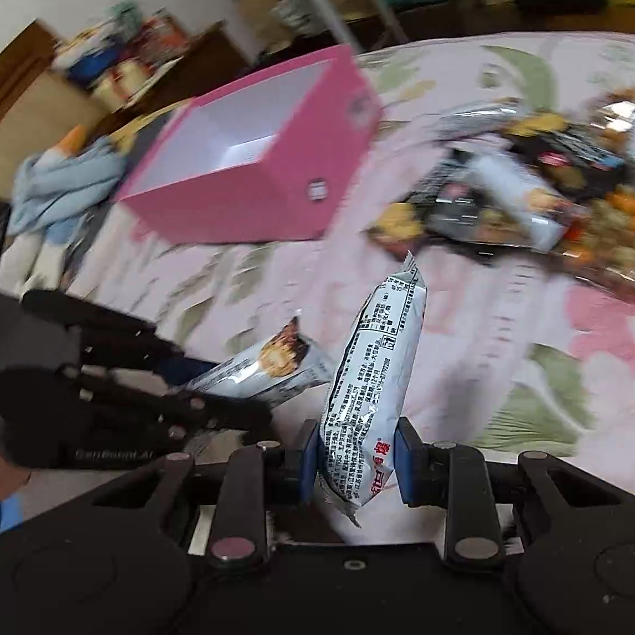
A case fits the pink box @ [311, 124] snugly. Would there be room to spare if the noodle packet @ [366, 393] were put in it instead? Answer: yes
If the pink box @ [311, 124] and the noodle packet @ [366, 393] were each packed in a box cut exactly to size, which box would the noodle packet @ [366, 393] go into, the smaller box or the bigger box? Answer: the smaller box
